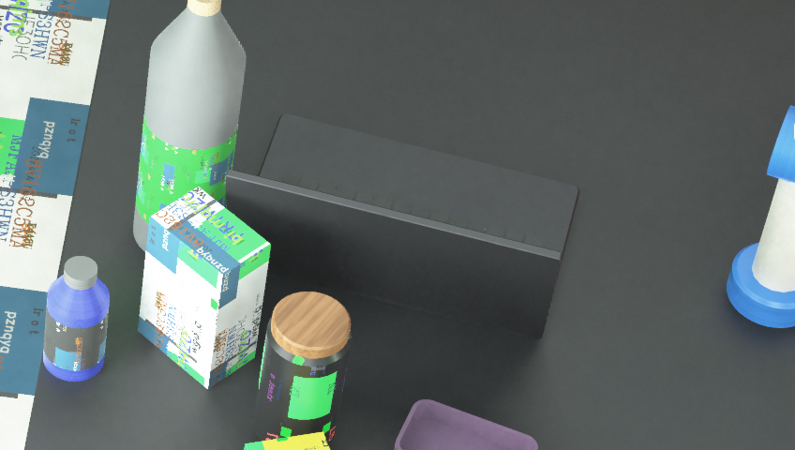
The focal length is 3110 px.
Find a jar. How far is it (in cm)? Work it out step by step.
Location: (303, 367)
Endpoints: (294, 435), (315, 292)
Size in pixels = √((315 - 294)² + (435 - 292)²) = 145 px
True size ≈ 13.5 cm
Distance from the camera = focal length × true size / size in pixels = 3110 × 13.5 / 145 = 289.6 cm
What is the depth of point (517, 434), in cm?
285.4
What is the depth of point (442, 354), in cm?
294.3
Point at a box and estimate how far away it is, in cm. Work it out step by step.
Location: (202, 287)
Endpoints: (144, 279), (263, 296)
Size in pixels = √((263 - 144)² + (296 - 279)²) = 120 px
True size ≈ 11.2 cm
Distance from the camera = focal length × true size / size in pixels = 3110 × 11.2 / 120 = 290.3 cm
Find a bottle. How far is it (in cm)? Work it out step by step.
Location: (189, 112)
Endpoints: (143, 122), (236, 131)
Size in pixels = √((236 - 143)² + (131 - 122)²) = 93 px
True size ≈ 8.7 cm
Distance from the camera = focal length × true size / size in pixels = 3110 × 8.7 / 93 = 290.9 cm
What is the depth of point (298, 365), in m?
2.737
